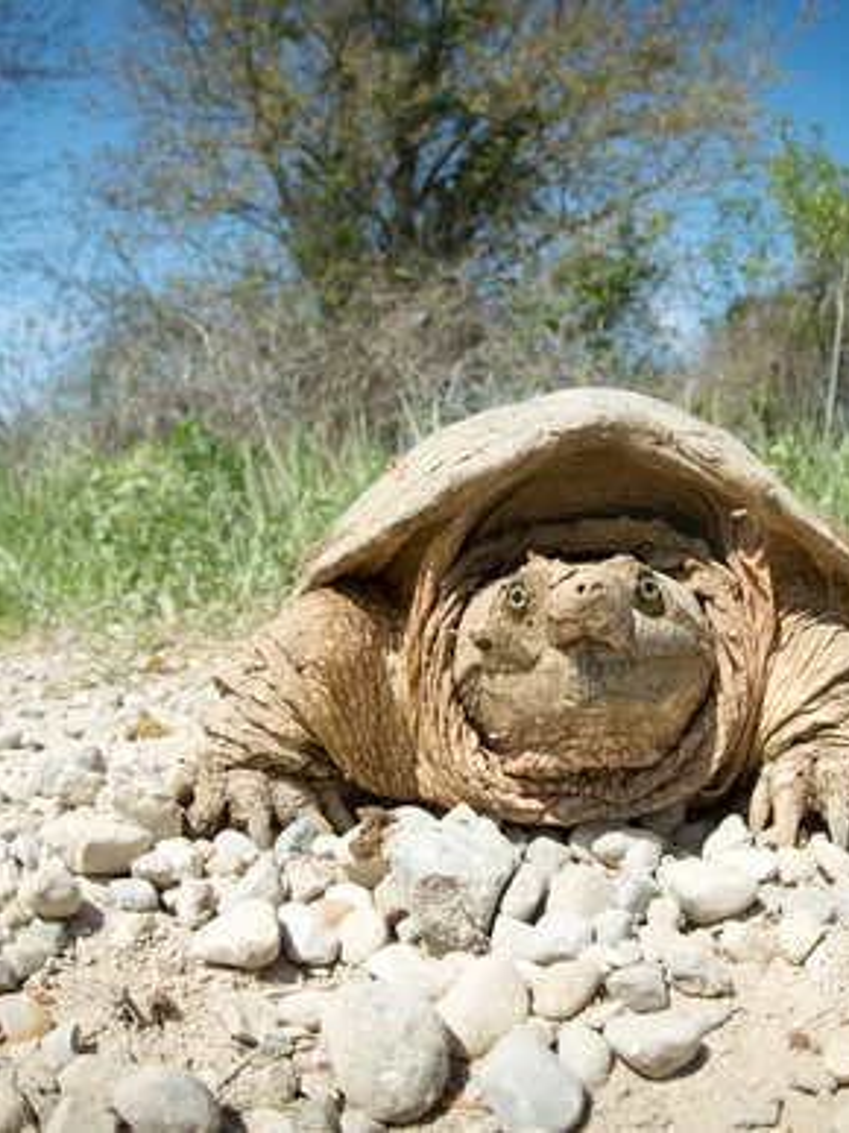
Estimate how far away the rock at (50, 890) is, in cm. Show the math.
Edges: (16, 894), (82, 894)
Actual span ≈ 2.4 cm
Apparent span = 82 - 16 = 66 px
Focal length ≈ 1050 px
Distance = focal length × actual span / apparent span = 1050 × 2.4 / 66 = 38.2 cm
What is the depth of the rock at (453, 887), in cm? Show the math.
Edges: (446, 820), (446, 953)
Actual span ≈ 4.9 cm
Apparent span = 953 - 820 = 133 px
Distance = focal length × actual span / apparent span = 1050 × 4.9 / 133 = 38.7 cm
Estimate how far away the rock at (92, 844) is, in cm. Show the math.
Edges: (43, 832), (152, 846)
Actual span ≈ 4.4 cm
Apparent span = √((152 - 43)² + (846 - 832)²) = 110 px
Distance = focal length × actual span / apparent span = 1050 × 4.4 / 110 = 42.0 cm
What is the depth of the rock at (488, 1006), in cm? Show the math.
Edges: (449, 1031), (521, 971)
Actual span ≈ 3.1 cm
Apparent span = √((521 - 449)² + (1031 - 971)²) = 94 px
Distance = focal length × actual span / apparent span = 1050 × 3.1 / 94 = 34.6 cm
